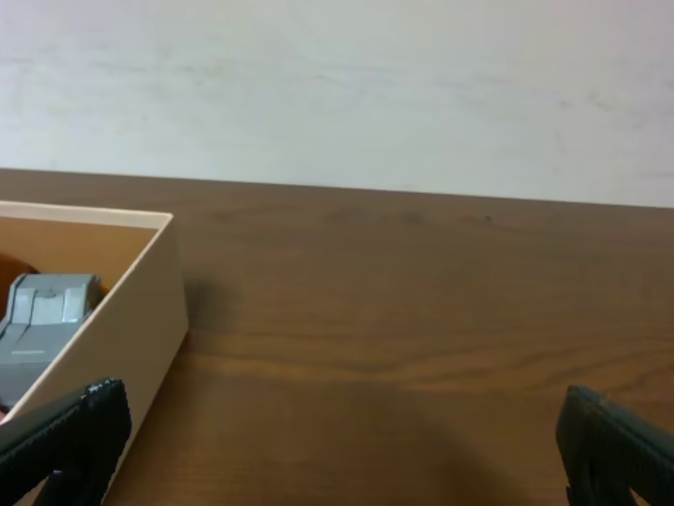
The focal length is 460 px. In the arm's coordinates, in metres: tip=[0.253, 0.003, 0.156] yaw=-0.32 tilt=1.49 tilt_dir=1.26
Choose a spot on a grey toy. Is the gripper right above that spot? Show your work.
Grey toy: pixel (40, 331)
Where the gripper would land: below the picture
Gap right in the picture ~ -0.170 m
Gap up in the picture ~ 0.135 m
Picture right, in the arm's axes = (cos(yaw), sin(yaw)) = (cos(-0.32), sin(-0.32)) = (0.949, -0.315)
Picture up, in the arm's axes = (-sin(yaw), cos(yaw)) = (0.315, 0.949)
Move = gap right * picture right + gap up * picture up = -0.170 * (0.949, -0.315) + 0.135 * (0.315, 0.949) = (-0.119, 0.182) m
New position = tip + move = (0.253, 0.003) + (-0.119, 0.182) = (0.134, 0.185) m
Length of the move = sqrt((-0.119)**2 + 0.182**2) = 0.217 m
Lined up (within 0.02 m)? 0.217 >= 0.02, so no
